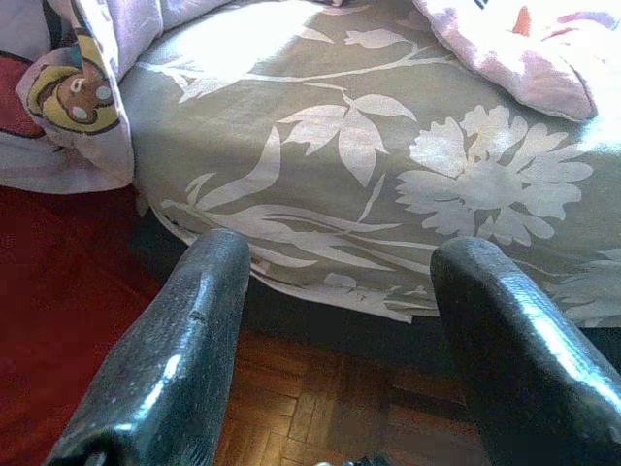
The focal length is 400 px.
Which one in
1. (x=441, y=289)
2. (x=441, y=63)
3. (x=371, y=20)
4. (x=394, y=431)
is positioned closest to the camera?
(x=441, y=289)

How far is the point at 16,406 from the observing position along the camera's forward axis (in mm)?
421

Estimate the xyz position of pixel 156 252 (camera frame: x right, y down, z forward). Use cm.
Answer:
(-17.7, 2.3, 44.4)

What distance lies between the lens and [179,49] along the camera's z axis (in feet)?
0.963

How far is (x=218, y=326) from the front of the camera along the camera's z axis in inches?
2.75

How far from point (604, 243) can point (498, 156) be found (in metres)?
0.085

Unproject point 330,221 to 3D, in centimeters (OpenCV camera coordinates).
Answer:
(1.4, -0.9, 30.7)

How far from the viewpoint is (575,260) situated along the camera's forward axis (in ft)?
0.833

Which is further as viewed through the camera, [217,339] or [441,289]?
[441,289]

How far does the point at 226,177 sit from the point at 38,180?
178 mm

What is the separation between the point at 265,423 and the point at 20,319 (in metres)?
0.340

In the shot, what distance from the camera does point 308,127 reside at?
0.880ft

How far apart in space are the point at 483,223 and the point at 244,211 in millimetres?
183

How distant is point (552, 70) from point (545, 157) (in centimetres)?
4.8

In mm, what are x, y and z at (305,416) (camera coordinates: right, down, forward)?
(-11, 264, 562)

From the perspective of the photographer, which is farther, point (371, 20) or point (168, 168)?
point (168, 168)

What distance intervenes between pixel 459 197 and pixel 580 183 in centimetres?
6.7

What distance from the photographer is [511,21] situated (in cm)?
24.7

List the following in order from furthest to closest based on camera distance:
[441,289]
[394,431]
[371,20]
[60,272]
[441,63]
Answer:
[394,431] > [60,272] > [371,20] > [441,63] > [441,289]

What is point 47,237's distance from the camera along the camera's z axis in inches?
15.45

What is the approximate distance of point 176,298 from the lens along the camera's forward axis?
2.63 inches

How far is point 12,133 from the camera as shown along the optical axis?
299mm

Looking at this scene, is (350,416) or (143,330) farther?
(350,416)
